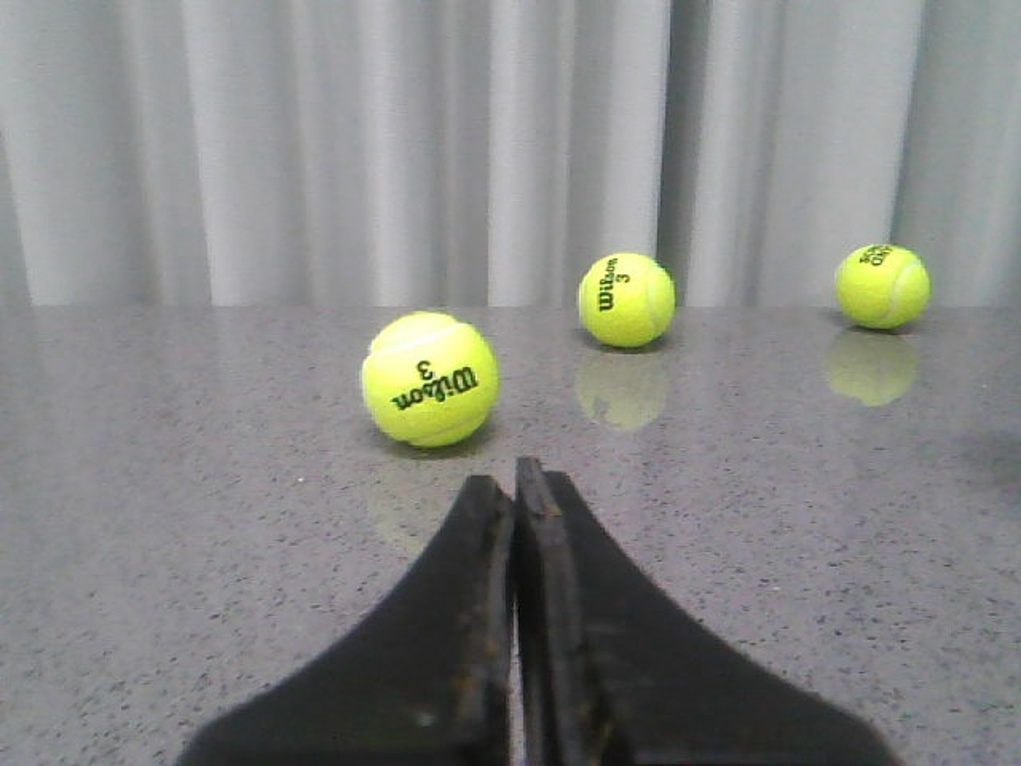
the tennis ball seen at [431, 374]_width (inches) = 2.6
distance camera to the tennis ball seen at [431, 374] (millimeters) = 366
